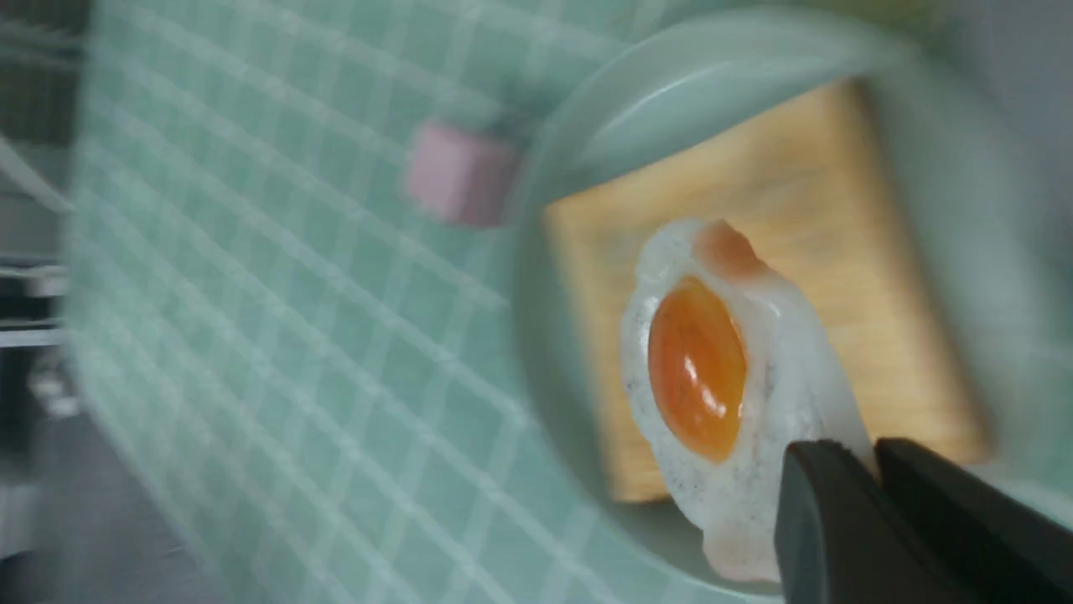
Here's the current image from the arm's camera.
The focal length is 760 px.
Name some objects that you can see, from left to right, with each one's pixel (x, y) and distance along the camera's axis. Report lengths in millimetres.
- pink cube: [466, 178], 329 mm
- bread slice: [803, 179], 238 mm
- light green plate: [959, 180], 211 mm

